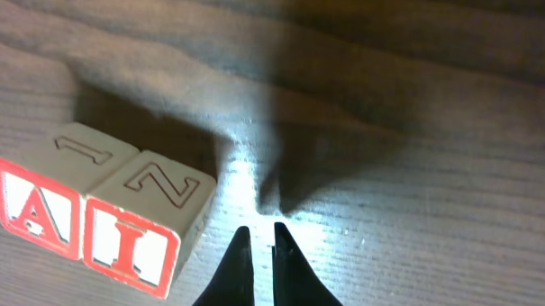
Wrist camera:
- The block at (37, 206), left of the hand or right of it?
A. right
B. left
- B. left
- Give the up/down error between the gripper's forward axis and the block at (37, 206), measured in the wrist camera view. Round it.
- up 2 cm
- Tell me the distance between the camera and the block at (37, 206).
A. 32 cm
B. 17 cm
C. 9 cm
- C. 9 cm
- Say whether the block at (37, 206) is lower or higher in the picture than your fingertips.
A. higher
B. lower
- A. higher
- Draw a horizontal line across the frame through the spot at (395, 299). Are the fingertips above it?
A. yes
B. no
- A. yes
